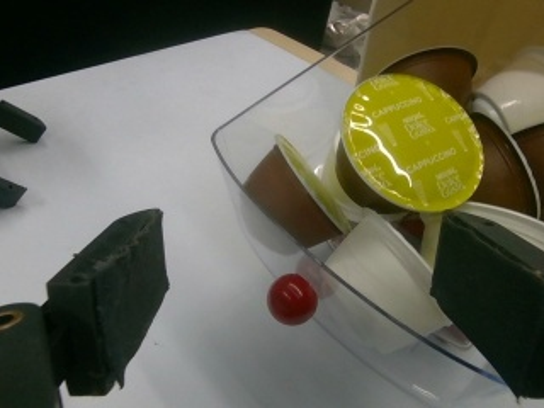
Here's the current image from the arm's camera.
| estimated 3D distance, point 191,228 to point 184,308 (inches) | 2.6 |
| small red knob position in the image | 293,298 |
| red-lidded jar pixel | Not in view |
